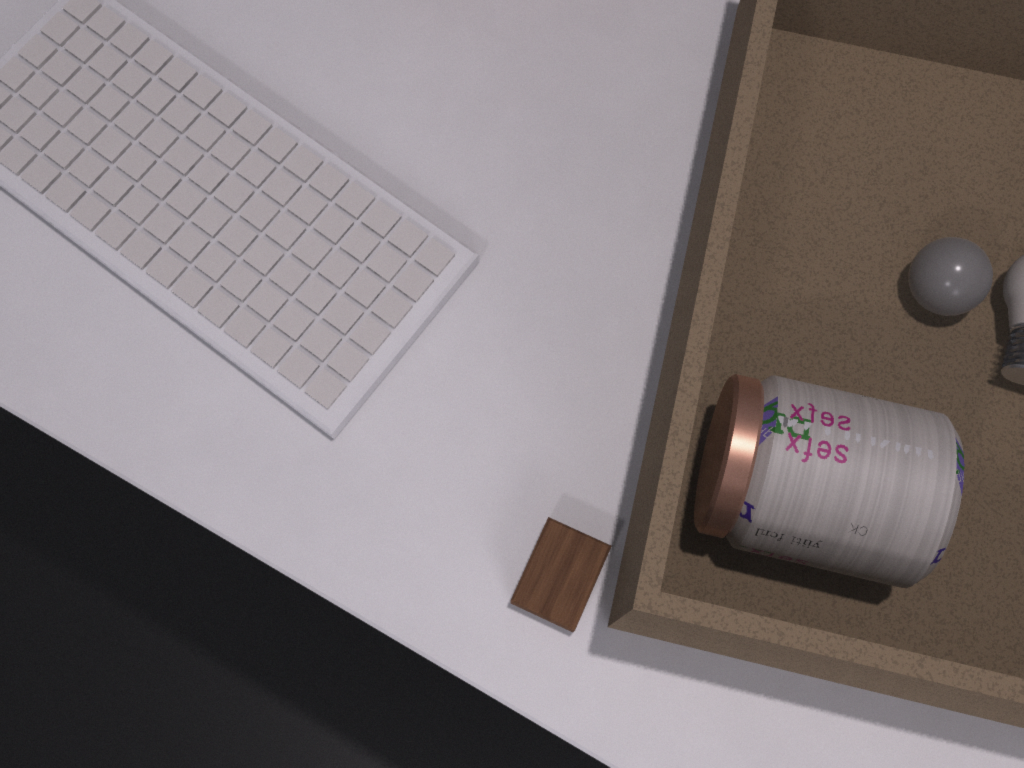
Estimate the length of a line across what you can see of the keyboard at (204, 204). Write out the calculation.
True span: about 13.0 cm
Endpoints: (139, 291), (276, 111)
Span in the image = sqrt((276 - 139)^2 + (291 - 111)^2) = 226 px
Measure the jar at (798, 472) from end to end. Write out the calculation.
True span: about 12.1 cm
Endpoints: (704, 451), (958, 508)
Span in the image = sqrt((958 - 704)^2 + (508 - 451)^2) = 260 px
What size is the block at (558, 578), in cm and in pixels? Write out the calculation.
True span: about 4.8 cm
Endpoints: (541, 617), (580, 531)
Span in the image = sqrt((580 - 541)^2 + (617 - 531)^2) = 94 px
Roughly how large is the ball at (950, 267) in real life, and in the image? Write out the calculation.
True span: about 4.2 cm
Endpoints: (950, 237), (950, 315)
Span in the image = 315 - 237 = 78 px
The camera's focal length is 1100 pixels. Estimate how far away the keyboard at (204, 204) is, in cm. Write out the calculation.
Depth = focal length * true span / span in the image = 1100 * 13.0 / 226 = 63.3 cm
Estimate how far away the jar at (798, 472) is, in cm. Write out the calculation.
Depth = focal length * true span / span in the image = 1100 * 12.1 / 260 = 51.2 cm
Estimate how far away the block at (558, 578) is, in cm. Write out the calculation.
Depth = focal length * true span / span in the image = 1100 * 4.8 / 94 = 56.2 cm
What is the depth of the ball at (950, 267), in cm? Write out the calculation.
Depth = focal length * true span / span in the image = 1100 * 4.2 / 78 = 59.2 cm
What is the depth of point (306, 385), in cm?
59.3
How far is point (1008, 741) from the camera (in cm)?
55.8
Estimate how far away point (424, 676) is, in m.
1.462
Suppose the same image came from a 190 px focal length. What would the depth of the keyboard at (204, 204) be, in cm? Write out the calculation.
Depth = focal length * true span / span in the image = 190 * 13.0 / 226 = 10.9 cm
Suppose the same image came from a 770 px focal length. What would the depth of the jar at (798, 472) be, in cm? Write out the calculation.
Depth = focal length * true span / span in the image = 770 * 12.1 / 260 = 35.8 cm
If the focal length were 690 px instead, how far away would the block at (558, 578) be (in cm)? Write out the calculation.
Depth = focal length * true span / span in the image = 690 * 4.8 / 94 = 35.2 cm
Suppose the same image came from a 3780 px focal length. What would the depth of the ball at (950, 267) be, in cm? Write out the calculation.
Depth = focal length * true span / span in the image = 3780 * 4.2 / 78 = 203.5 cm
